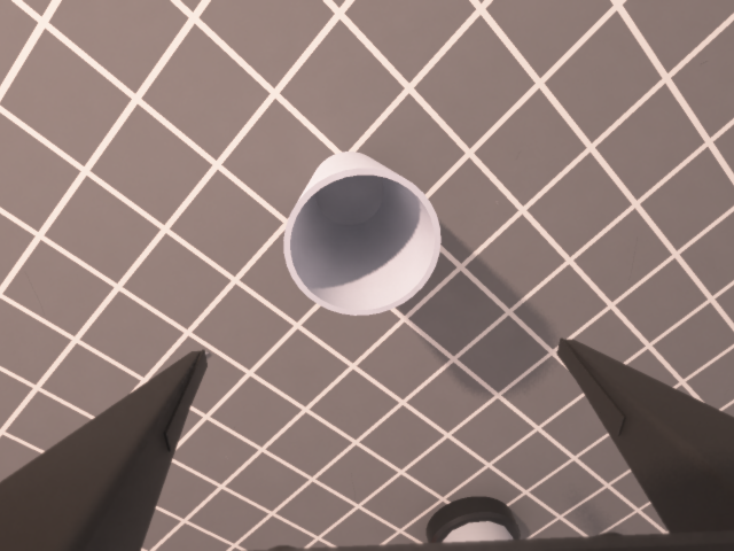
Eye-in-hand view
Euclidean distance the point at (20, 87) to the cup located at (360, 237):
21.7 centimeters
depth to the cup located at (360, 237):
29.4 centimeters
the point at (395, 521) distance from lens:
44.9 centimeters
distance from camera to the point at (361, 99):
28.0 centimeters
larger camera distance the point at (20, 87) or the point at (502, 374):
the point at (502, 374)
